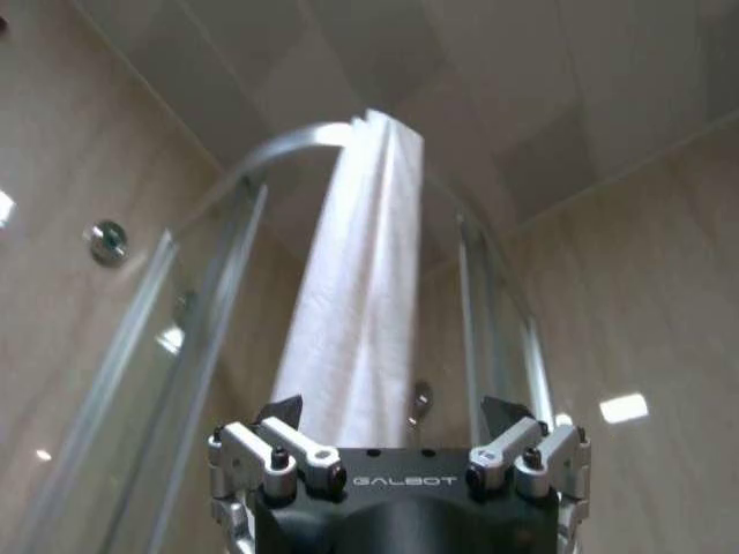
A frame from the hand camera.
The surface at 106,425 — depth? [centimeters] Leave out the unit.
87.0
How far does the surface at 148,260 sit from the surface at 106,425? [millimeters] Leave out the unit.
393
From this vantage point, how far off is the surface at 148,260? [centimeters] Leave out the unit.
112.1
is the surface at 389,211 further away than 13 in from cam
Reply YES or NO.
YES
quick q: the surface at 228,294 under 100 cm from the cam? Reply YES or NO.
YES
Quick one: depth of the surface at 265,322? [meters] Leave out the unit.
1.435
